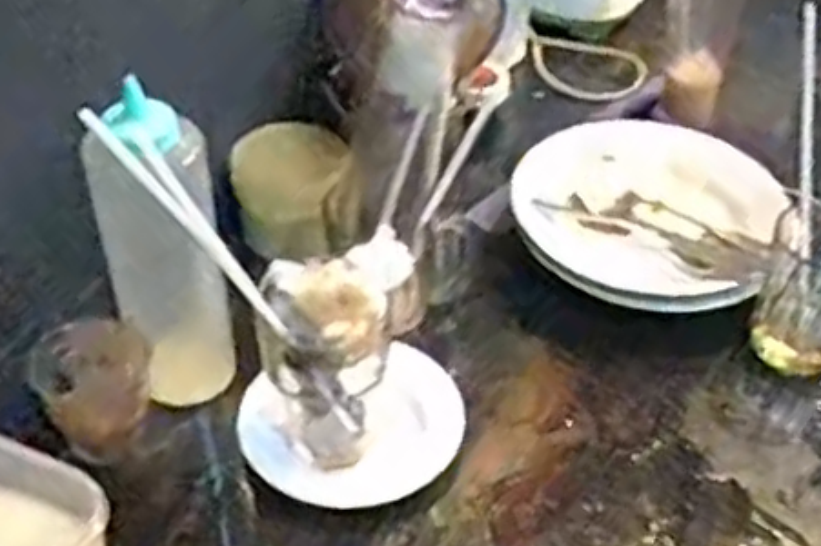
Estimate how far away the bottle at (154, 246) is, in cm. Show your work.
Edges: (127, 75), (194, 406)
True size ≈ 21.8 cm
Size in pixels = √((194 − 127)² + (406 − 75)²) = 338 px
Focal length ≈ 1110 px
Depth = focal length × true size ÷ size in pixels = 1110 × 21.8 ÷ 338 = 71.6 cm
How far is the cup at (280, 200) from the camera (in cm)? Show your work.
Edges: (289, 121), (290, 259)
True size ≈ 10.9 cm
Size in pixels = √((290 − 289)² + (259 − 121)²) = 138 px
Depth = focal length × true size ÷ size in pixels = 1110 × 10.9 ÷ 138 = 87.7 cm
